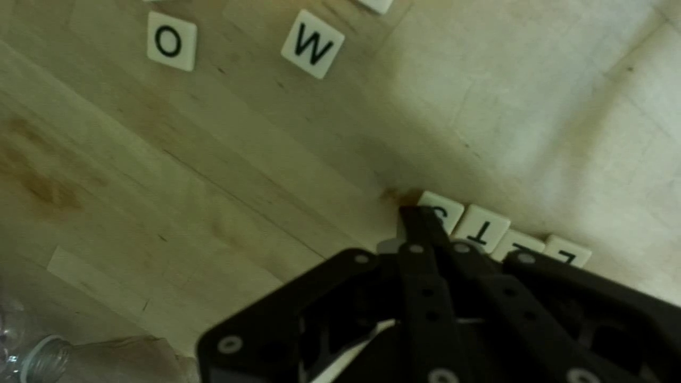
The distance between the lens and the spot at [457, 158] is 16 cm.
The spot at [146, 335] is at a depth of 24 cm.
The camera depth at the spot at [450, 189] is 17 cm.
Relative to the camera, the spot at [585, 206] sits at a depth of 16 cm.
